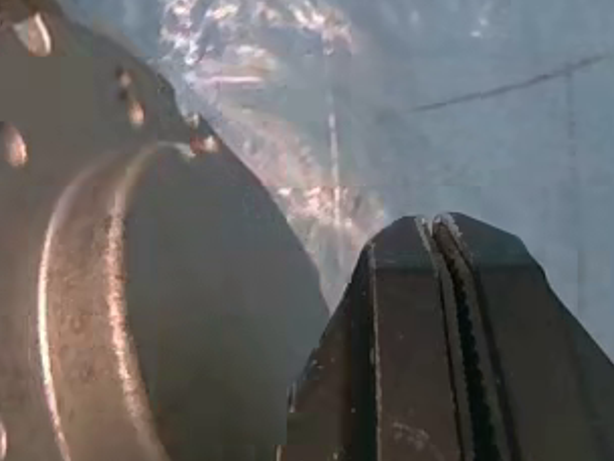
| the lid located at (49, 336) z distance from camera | 8.4 cm |
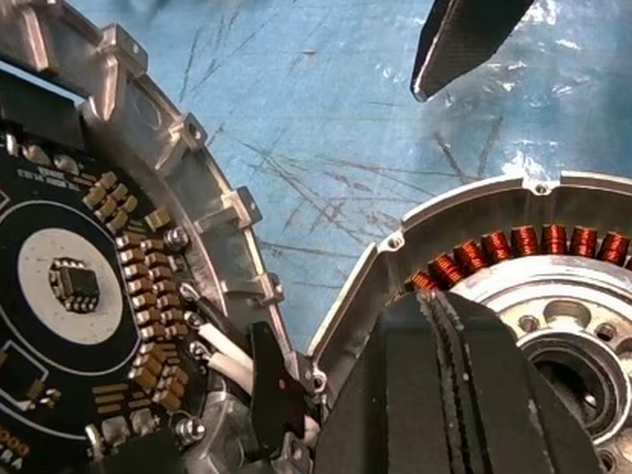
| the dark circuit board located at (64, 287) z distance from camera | 8.1 cm |
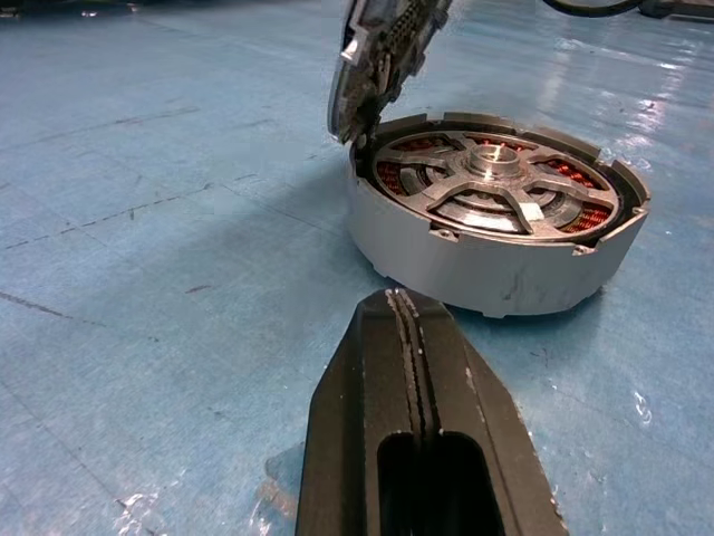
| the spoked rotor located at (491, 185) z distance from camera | 13.5 cm |
